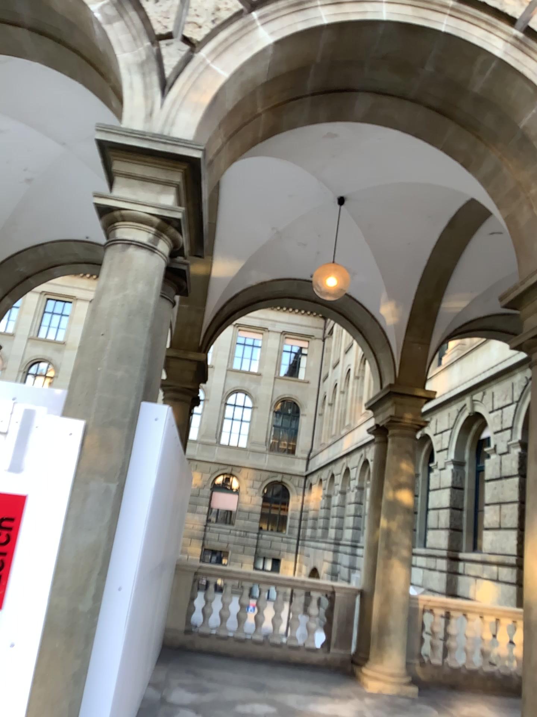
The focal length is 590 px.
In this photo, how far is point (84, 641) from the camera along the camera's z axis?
9.52ft

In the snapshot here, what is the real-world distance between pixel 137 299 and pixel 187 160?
89cm

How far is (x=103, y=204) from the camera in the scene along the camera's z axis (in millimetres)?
3377

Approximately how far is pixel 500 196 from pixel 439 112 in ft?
2.70

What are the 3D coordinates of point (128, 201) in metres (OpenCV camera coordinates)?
(-0.79, -0.85, 3.36)

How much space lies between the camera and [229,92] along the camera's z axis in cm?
384

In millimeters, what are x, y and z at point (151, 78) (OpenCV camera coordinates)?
(-708, -1655, 3596)

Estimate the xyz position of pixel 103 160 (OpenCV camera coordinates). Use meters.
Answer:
(-0.97, -1.13, 3.49)

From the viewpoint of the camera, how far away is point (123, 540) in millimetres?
3156

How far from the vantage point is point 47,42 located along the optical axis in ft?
14.7

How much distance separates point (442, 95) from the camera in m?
4.41

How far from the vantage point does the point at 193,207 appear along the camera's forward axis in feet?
11.9

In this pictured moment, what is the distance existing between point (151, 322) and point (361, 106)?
262 cm

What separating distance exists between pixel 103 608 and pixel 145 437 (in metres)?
0.92

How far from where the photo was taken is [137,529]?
3250 mm

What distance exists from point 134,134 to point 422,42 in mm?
2103

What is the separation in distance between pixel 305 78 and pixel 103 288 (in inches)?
90.6

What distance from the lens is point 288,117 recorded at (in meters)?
4.67
